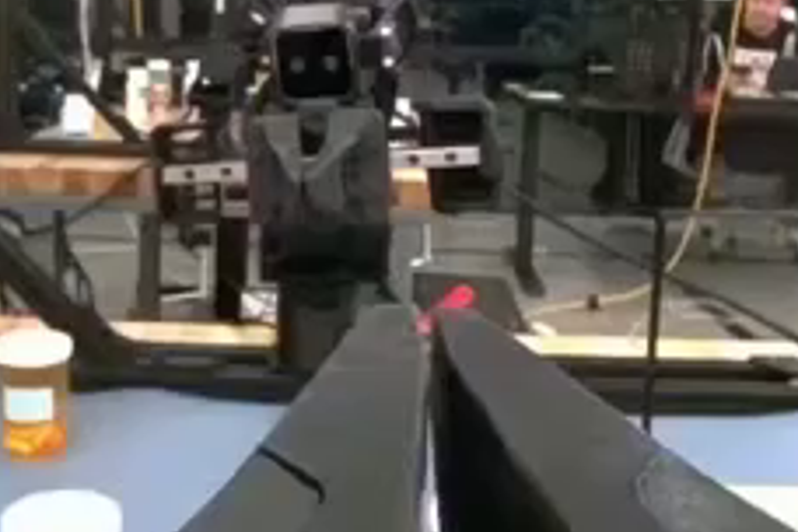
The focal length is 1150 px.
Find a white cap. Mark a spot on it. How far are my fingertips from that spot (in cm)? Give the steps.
Where the fingertips would meet: at (452, 367), depth ~ 10.9 cm
White cap: at (54, 526), depth ~ 44.3 cm
Ahead = object depth - fingertip depth = 44.3 - 10.9 = 33.4 cm
Right of the fingertips ~ -12.2 cm
Down from the fingertips ~ 11.9 cm
Straight-line distance = sqrt(ahead**2 + right**2 + down**2) = sqrt(33.4**2 + (-12.2)**2 + 11.9**2) = 37.5 cm
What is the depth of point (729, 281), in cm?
420.9
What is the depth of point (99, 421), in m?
0.716
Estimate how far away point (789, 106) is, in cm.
398.4
